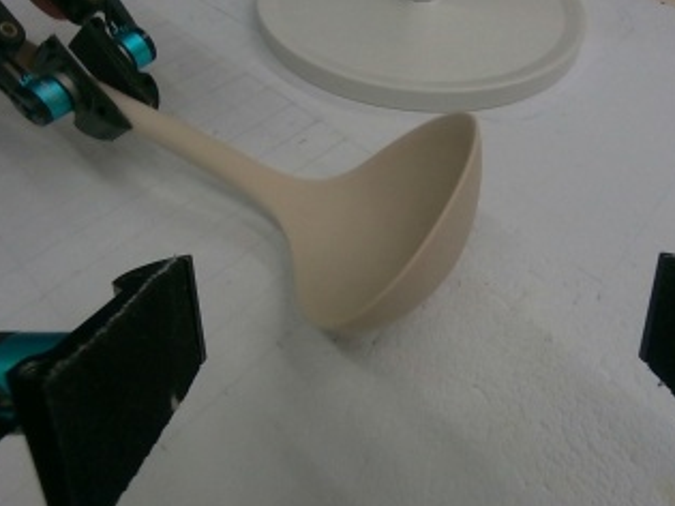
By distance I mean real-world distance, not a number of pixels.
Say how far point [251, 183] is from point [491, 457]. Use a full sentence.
From point [251, 183] to point [491, 457] it is 0.134 m.

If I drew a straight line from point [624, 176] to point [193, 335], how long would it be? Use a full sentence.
The actual distance between point [624, 176] and point [193, 335] is close to 0.210 m.

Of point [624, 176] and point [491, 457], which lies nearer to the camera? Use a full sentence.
From the camera's viewpoint, the closer of point [624, 176] and point [491, 457] is point [491, 457].

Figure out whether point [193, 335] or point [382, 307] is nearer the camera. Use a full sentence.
Between point [382, 307] and point [193, 335], the one more in the foreground is point [193, 335].

